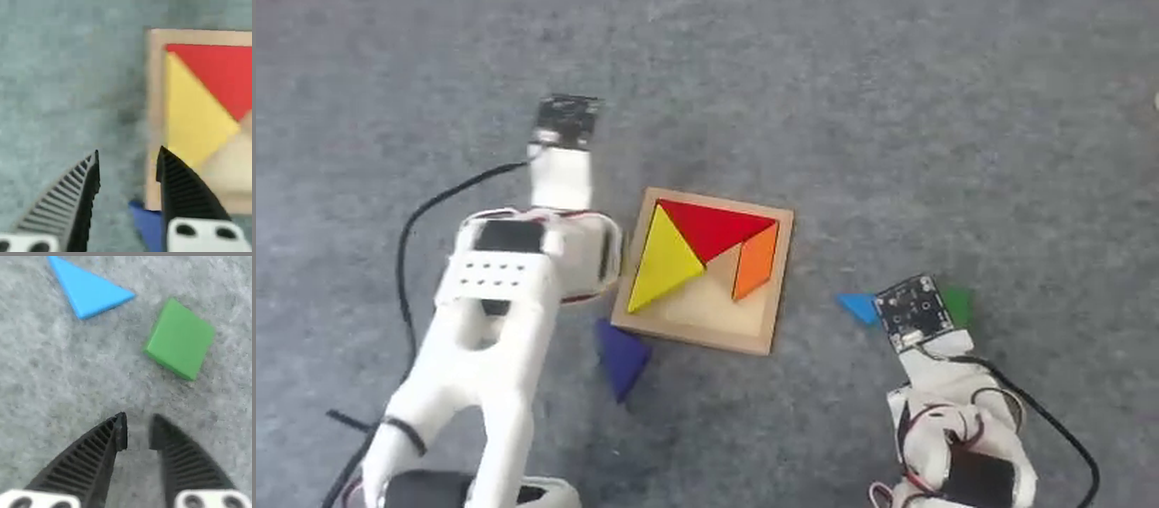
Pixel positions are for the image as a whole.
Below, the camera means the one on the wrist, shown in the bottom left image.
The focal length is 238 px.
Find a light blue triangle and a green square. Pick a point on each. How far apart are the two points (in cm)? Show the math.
Light blue triangle: at (90, 291), depth ≈ 12.5 cm
Green square: at (179, 338), depth ≈ 14.0 cm
Difference across the image ≈ 5.4 cm
Depth difference = 14.0 − 12.5 = 1.5 cm
Distance = √(difference across the image² + depth difference²) = √(5.4² + 1.5²) = 5.6 cm
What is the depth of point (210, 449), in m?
0.156
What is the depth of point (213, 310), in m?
0.160
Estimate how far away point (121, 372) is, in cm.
13.8
